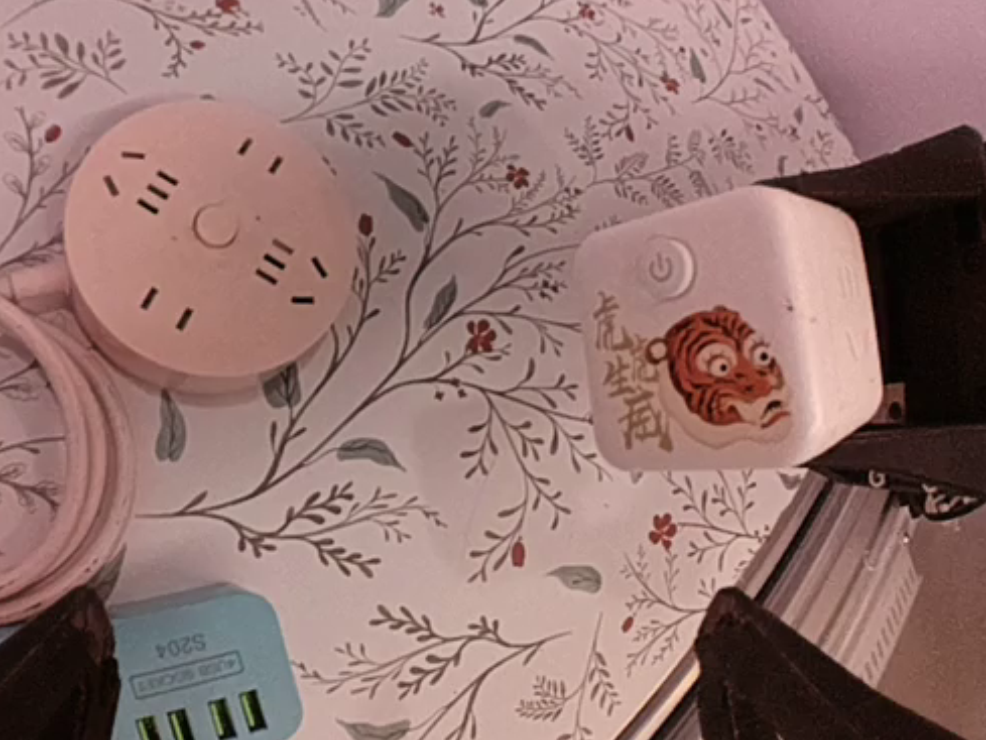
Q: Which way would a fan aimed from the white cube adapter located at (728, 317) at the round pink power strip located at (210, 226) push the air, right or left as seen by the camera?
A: left
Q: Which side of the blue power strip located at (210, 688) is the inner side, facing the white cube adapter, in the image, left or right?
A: right
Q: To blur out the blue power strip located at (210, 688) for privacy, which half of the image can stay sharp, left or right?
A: right
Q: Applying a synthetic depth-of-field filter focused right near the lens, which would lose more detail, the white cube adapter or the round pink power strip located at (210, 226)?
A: the round pink power strip
